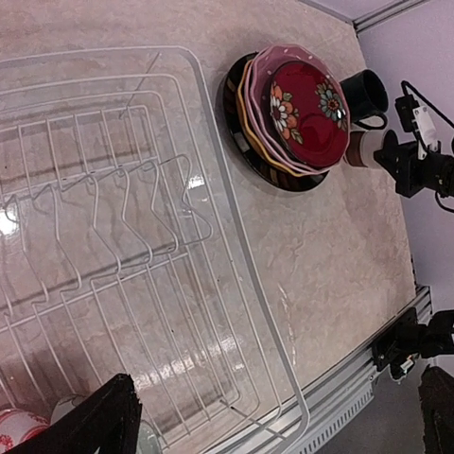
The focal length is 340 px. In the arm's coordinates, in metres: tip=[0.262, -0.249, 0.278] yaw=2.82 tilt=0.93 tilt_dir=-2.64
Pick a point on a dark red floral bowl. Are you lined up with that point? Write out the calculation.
Dark red floral bowl: pixel (308, 113)
Spot straight below the gripper: (93, 317)
Offset right in the image ≈ 0.255 m
Offset up in the image ≈ 0.272 m
Image right, in the arm's axes = (cos(yaw), sin(yaw)) = (cos(2.82), sin(2.82)) = (-0.949, 0.316)
Image up, in the arm's axes = (-sin(yaw), cos(yaw)) = (-0.316, -0.949)
Move = offset right × image right + offset up × image up = 0.255 × (-0.949, 0.316) + 0.272 × (-0.316, -0.949) = (-0.328, -0.178) m
Target = tip + move = (0.262, -0.249) + (-0.328, -0.178) = (-0.066, -0.427) m
Distance to move = √((-0.328)² + (-0.178)²) = 0.373 m
Lined up (within 0.02 m)? 0.373 ≥ 0.02, so no
